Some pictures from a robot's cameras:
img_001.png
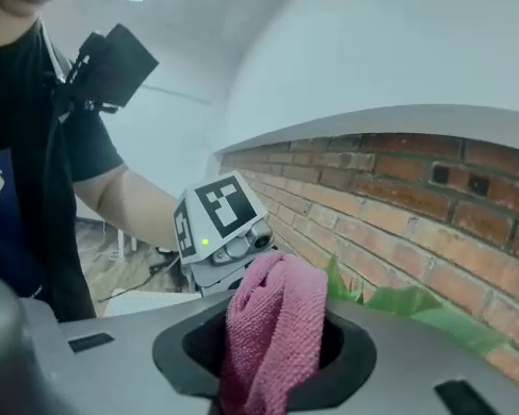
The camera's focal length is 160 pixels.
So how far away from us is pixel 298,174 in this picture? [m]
About 0.6 m from the camera.

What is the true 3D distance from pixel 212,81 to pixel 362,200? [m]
They're about 2.7 m apart.

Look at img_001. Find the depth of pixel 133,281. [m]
Estimated at 1.6 m.

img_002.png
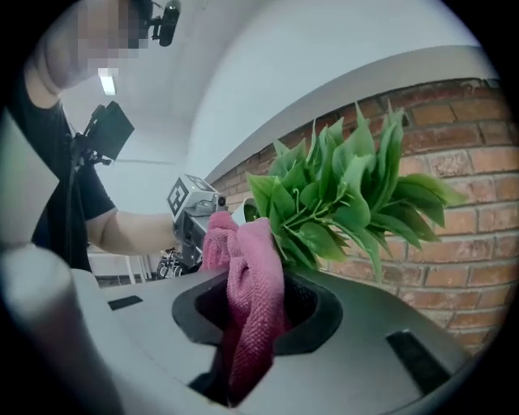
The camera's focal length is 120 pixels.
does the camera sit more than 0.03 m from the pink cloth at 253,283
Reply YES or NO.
YES

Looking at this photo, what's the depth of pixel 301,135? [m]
0.4 m from the camera.

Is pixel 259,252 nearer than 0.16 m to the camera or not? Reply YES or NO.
YES

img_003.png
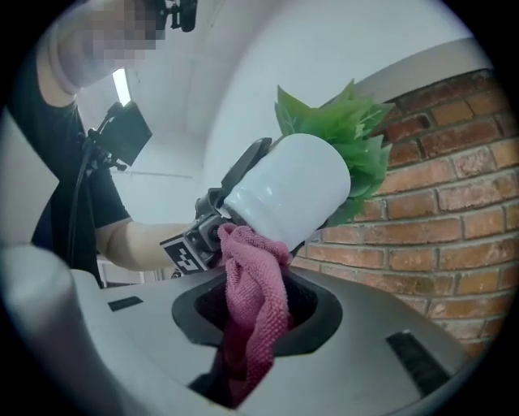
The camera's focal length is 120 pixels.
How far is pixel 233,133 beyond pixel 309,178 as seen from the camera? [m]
0.7 m farther.

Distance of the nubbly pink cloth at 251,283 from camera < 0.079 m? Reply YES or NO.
YES

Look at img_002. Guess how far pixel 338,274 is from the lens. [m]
Looks like 0.3 m.

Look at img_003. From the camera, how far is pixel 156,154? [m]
Maybe 2.0 m.

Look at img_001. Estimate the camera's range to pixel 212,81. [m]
It's 2.1 m away.

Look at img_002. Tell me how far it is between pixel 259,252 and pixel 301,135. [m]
About 0.4 m apart.

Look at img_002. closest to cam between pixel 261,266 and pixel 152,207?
The nearer one is pixel 261,266.

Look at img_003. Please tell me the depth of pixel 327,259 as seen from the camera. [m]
0.3 m, roughly.

